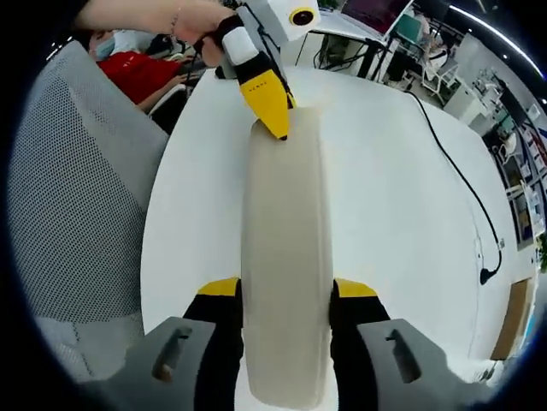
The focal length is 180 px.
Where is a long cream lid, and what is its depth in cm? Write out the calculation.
Position in the image: (286, 257)
Endpoints: (241, 261), (332, 257)
Size in the image = sqrt((332 - 241)^2 + (261 - 257)^2) = 91 px
Real size ≈ 5.4 cm
Distance from the camera = focal length * real size / size in the image = 180 * 5.4 / 91 = 10.7 cm
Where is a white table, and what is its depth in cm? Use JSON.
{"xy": [402, 214], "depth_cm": 21.4}
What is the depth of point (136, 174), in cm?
18.8
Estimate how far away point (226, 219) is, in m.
0.195
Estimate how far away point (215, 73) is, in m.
0.310
